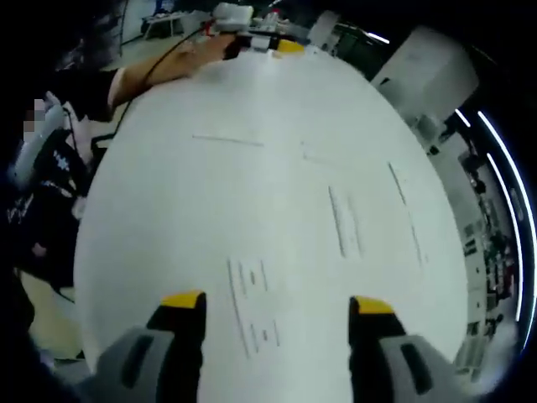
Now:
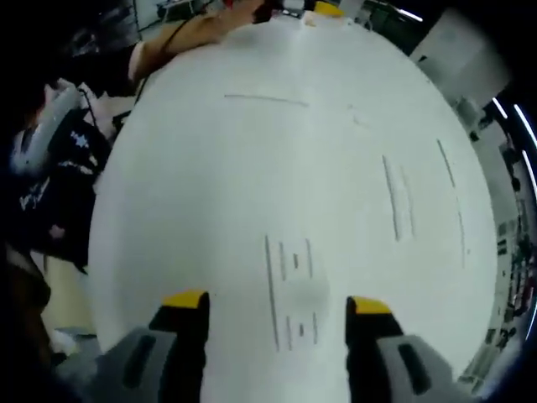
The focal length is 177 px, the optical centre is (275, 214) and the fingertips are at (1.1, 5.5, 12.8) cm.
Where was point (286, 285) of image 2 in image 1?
[247, 297]
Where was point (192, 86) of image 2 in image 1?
[165, 123]
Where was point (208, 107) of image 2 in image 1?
[178, 146]
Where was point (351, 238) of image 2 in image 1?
[299, 258]
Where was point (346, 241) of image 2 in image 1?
[295, 260]
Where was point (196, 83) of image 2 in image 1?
[169, 120]
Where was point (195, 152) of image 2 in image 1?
[167, 188]
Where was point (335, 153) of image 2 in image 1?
[284, 188]
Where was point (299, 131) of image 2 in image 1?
[254, 170]
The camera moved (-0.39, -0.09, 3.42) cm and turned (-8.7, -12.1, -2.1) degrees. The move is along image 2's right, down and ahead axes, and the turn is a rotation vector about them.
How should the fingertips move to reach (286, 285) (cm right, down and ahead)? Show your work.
Match in image 1: (247, 297)
Lens distortion: too large to triangulate
Depth by eye ≈ 12.7 cm
Right of the camera ≈ 0.9 cm
Down from the camera ≈ 5.5 cm
From the fingertips = (right, down, depth) - fingertips = (0.9, 5.5, 12.7) - (1.1, 5.5, 12.8) = (-0.2, 0.0, -0.1) cm
Between the fingers? yes
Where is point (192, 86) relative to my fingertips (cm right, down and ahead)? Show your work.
Match in image 1: (165, 123)
Lens distortion: too large to triangulate
Depth by eye ≈ 16.1 cm
Right of the camera ≈ -10.4 cm
Down from the camera ≈ -16.1 cm
From the fingertips = (right, down, depth) - fingertips = (-10.4, -16.1, 16.1) - (1.1, 5.5, 12.8) = (-11.5, -21.6, 3.3) cm
Between the fingers? no
